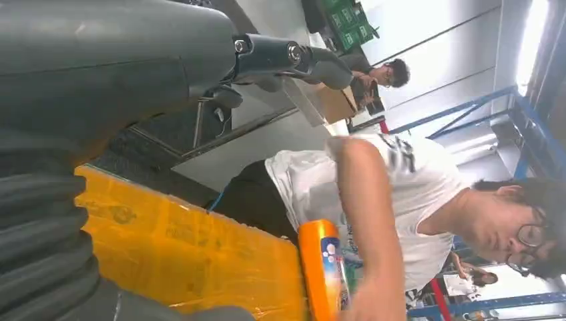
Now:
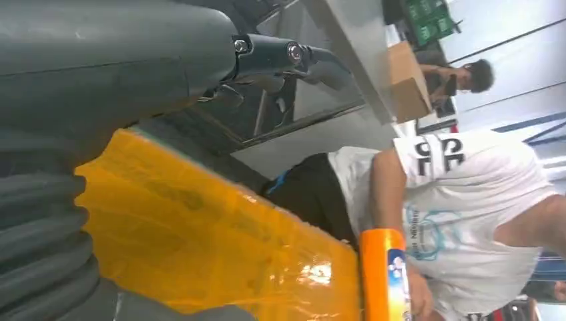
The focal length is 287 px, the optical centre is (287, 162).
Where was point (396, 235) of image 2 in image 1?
[327, 224]
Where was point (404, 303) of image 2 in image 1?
[340, 284]
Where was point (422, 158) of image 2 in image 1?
moved
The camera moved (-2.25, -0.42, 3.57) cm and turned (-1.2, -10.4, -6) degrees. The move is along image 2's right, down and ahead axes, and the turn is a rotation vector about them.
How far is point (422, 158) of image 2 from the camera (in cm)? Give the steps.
Match in image 1: it moved, so can't triangulate
Depth ≈ 60.4 cm
